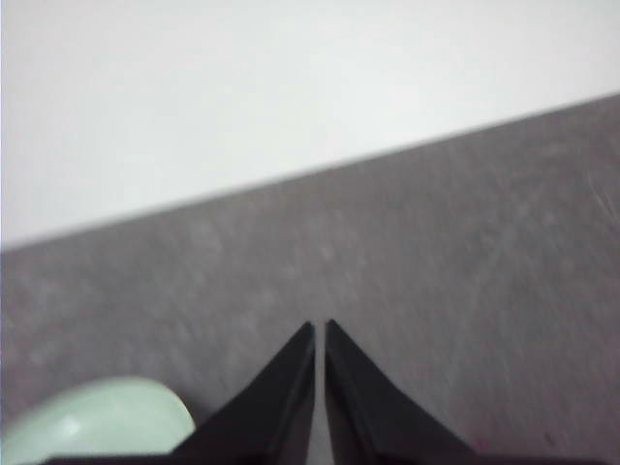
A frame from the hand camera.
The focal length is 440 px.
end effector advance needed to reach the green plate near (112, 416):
16.4 centimetres
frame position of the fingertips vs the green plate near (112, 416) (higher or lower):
higher
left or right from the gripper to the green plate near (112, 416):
left
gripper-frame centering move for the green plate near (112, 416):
left by 16.1 centimetres, down by 18.7 centimetres
